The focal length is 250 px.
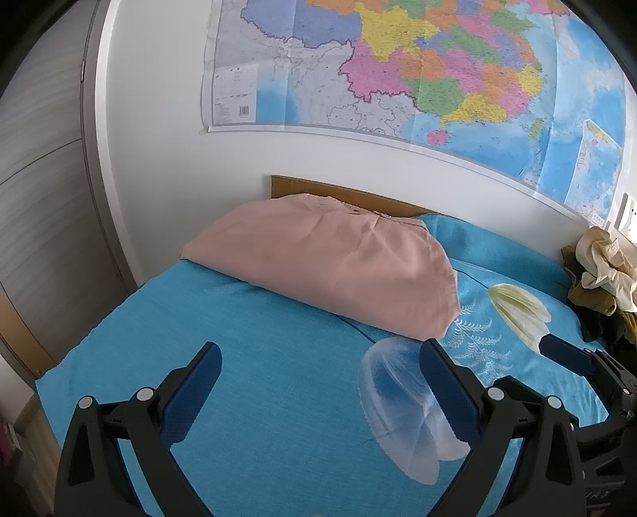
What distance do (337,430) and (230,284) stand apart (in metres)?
0.189

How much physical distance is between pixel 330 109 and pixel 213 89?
308mm

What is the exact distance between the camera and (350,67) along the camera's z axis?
308mm

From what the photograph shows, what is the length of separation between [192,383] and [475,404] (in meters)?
0.100

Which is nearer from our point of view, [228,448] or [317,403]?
[228,448]

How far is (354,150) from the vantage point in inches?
15.60

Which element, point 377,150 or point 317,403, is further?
point 377,150

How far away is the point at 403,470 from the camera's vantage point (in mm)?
125

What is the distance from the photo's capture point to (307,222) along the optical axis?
29.3 centimetres

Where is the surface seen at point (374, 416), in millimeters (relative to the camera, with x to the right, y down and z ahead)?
(40, 111, 162)

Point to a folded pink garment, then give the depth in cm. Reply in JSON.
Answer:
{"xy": [327, 263], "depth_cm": 25.0}

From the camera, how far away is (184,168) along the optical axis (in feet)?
1.874

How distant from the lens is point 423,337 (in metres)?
0.206

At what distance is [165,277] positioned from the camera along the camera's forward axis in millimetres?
256

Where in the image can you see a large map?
(398, 68)

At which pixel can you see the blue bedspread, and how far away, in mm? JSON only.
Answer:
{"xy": [259, 358], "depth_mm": 194}

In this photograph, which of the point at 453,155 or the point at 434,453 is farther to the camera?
the point at 453,155

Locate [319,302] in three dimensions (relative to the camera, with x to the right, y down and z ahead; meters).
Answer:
(-0.002, 0.028, 0.232)

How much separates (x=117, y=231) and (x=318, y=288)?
1123 mm

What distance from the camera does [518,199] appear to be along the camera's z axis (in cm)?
30.7
